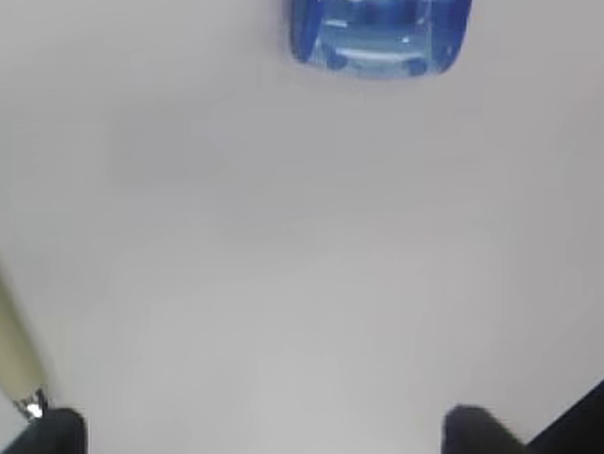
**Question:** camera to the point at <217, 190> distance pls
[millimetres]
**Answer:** 216 millimeters

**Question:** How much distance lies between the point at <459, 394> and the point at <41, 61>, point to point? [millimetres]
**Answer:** 143 millimeters

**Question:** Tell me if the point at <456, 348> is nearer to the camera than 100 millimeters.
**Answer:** no

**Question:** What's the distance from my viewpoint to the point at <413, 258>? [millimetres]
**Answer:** 234 millimeters

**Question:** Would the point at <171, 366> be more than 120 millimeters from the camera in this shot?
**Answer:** yes

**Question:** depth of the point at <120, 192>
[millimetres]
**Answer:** 211 millimeters

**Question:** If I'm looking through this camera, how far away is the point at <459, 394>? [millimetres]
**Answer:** 254 millimeters

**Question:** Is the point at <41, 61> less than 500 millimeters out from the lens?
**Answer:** yes

